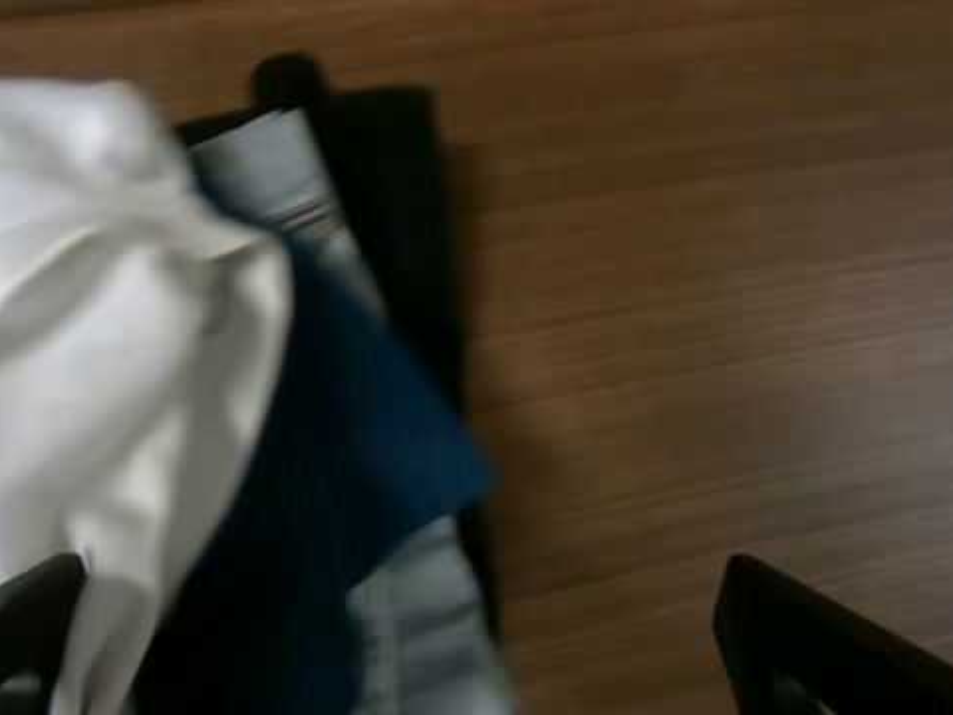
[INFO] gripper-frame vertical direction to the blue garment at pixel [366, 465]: down
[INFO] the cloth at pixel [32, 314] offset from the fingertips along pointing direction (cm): 3.6
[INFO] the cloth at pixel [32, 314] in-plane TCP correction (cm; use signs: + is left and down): [+6.7, -2.9]
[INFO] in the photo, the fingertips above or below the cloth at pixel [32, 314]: below
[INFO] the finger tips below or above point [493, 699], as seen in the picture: above
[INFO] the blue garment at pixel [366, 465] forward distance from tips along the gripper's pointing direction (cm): 6.0
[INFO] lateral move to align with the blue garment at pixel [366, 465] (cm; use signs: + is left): +1.0
